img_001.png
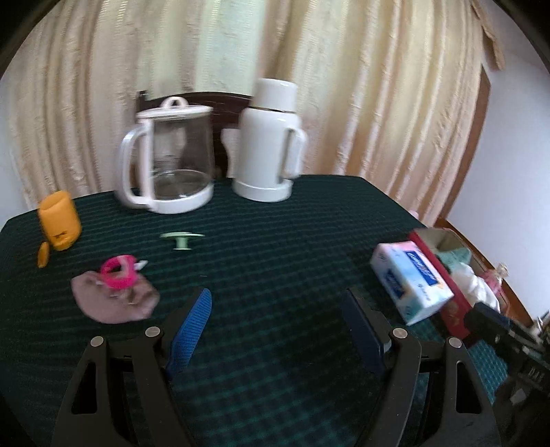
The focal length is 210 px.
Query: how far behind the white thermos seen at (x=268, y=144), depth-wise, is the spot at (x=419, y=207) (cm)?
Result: My estimate is 83.1 cm.
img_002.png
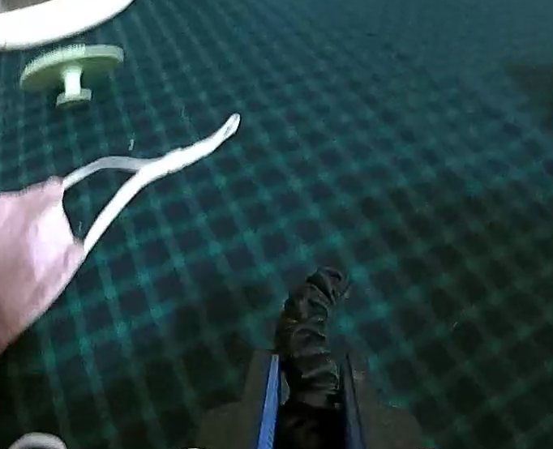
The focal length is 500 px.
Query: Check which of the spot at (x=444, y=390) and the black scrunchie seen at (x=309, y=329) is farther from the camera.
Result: The spot at (x=444, y=390), I'd say.
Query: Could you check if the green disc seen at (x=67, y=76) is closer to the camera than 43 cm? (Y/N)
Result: Y.
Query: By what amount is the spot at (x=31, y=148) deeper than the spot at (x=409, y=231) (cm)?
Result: About 4.0 cm further away.
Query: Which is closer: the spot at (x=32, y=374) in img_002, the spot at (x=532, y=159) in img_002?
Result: The spot at (x=32, y=374) in img_002 is nearer the lens.
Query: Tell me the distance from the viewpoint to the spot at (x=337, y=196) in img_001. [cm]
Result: It's about 50.9 cm away.
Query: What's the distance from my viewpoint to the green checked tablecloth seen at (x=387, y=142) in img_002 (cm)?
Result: 23.7 cm, roughly.
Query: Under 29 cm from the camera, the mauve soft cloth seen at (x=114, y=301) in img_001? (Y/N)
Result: Y.
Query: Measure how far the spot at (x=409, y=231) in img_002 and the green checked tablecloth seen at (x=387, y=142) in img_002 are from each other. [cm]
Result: Around 5.7 cm.
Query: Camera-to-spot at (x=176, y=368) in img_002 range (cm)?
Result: Looks like 16.0 cm.
